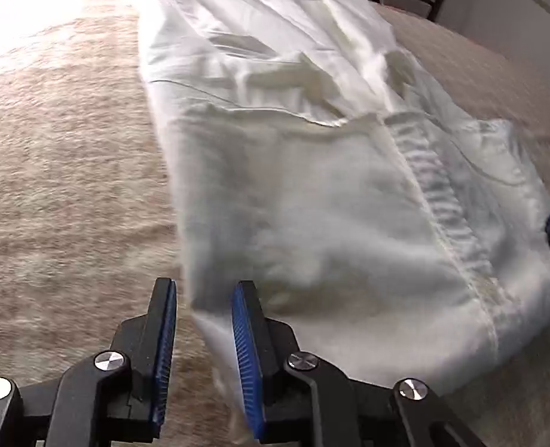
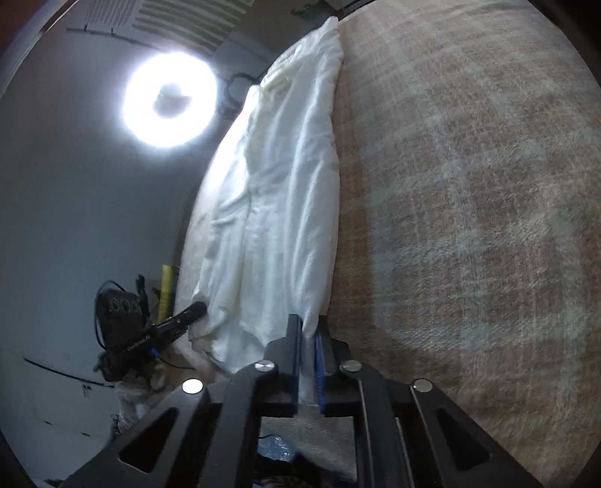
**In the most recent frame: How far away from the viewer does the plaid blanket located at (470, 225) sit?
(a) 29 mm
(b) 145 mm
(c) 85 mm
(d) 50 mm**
(c) 85 mm

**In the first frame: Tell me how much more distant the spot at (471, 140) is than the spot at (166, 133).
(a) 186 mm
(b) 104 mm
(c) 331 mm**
(b) 104 mm

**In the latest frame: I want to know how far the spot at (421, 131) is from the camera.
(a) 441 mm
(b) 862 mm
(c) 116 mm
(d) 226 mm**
(c) 116 mm

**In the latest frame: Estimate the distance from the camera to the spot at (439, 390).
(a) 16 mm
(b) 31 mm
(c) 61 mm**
(c) 61 mm

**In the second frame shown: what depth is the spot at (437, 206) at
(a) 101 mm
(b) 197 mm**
(a) 101 mm

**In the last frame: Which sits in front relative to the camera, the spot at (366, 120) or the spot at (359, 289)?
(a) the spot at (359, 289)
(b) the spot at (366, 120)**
(a) the spot at (359, 289)

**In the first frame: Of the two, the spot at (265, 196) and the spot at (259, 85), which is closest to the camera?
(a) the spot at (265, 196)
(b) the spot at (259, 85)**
(a) the spot at (265, 196)

